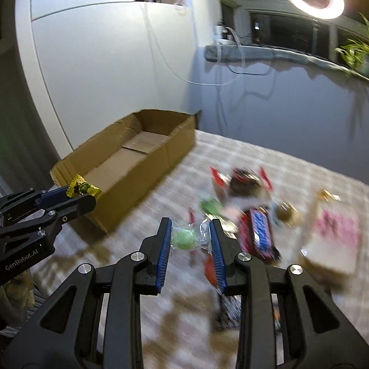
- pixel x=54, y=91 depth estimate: 26.6 centimetres.
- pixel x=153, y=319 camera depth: 14.3 centimetres.
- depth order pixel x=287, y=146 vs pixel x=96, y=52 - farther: Pixel x=287, y=146.
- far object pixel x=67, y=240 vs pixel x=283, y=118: Pixel x=283, y=118.
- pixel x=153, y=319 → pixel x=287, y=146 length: 78.1 centimetres.
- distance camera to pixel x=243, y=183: 23.7 centimetres.
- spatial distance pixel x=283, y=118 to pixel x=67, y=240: 79.1 centimetres.
